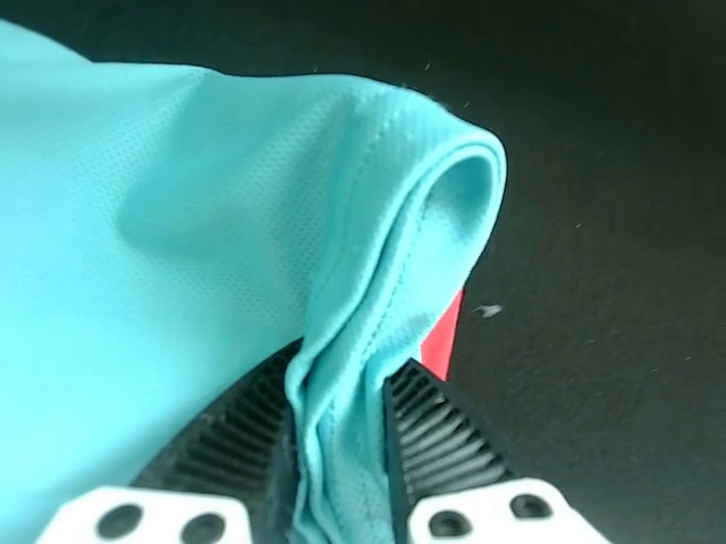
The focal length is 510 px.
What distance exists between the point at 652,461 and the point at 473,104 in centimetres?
18.5

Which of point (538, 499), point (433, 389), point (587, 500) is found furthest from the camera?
point (587, 500)

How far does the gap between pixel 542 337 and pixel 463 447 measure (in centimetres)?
14.2

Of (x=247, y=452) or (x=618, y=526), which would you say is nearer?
(x=247, y=452)

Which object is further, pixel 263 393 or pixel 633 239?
pixel 633 239

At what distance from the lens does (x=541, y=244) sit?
0.224 metres

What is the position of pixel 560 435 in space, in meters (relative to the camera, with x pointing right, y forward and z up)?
(0.087, 0.221, -0.073)

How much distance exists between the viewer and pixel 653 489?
24.2cm

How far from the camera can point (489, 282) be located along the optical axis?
0.211m

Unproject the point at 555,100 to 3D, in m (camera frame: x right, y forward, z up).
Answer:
(0.089, 0.234, 0.075)

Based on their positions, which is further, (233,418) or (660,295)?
(660,295)

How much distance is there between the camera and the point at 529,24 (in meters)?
0.230

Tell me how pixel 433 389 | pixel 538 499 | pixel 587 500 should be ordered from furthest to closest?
pixel 587 500 → pixel 433 389 → pixel 538 499

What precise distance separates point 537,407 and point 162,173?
0.562 ft

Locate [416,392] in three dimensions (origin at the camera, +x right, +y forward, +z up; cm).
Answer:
(1.2, 10.5, -2.6)

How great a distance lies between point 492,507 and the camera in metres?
0.077

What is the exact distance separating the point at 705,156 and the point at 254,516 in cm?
29.8

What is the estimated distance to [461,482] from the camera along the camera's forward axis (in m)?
0.085

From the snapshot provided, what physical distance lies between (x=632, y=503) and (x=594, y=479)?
0.028m

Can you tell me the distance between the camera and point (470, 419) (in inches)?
3.84

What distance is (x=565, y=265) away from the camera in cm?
22.9

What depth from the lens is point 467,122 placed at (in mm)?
212

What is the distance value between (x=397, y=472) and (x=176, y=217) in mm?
85
